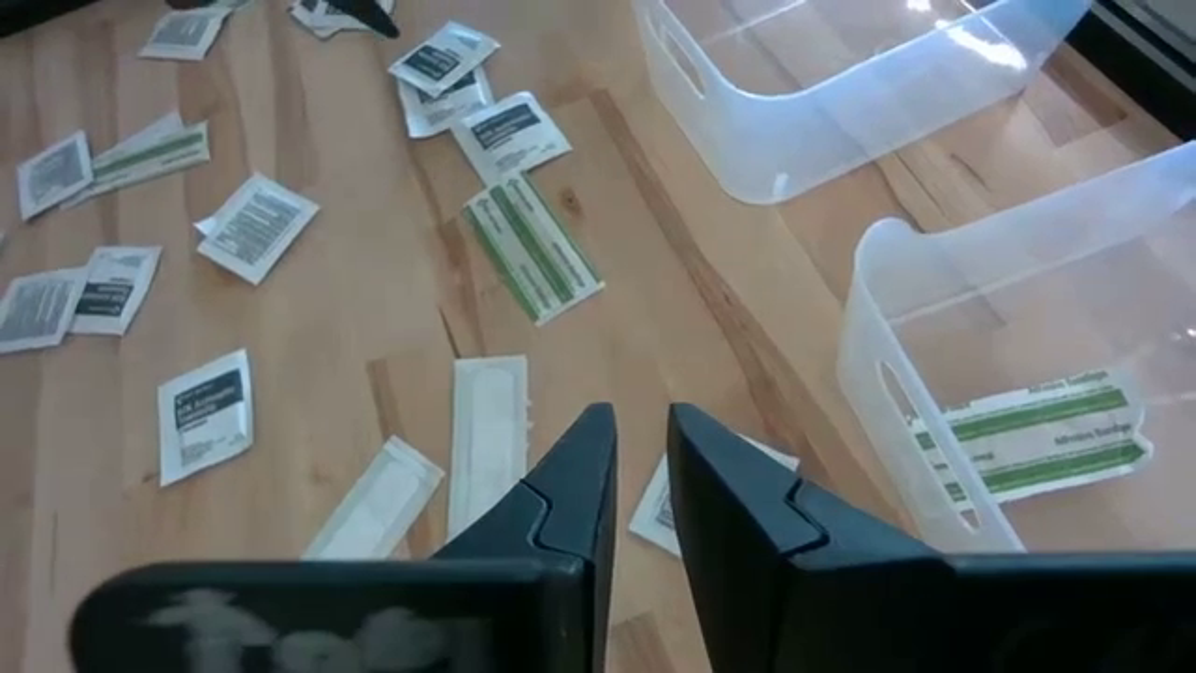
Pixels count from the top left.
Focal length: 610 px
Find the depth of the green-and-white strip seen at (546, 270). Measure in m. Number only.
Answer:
0.308
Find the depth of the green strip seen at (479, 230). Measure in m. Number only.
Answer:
0.325
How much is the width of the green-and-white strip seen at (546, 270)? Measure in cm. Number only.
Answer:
3.9
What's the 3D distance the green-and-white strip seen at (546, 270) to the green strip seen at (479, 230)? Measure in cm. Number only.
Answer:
4.7
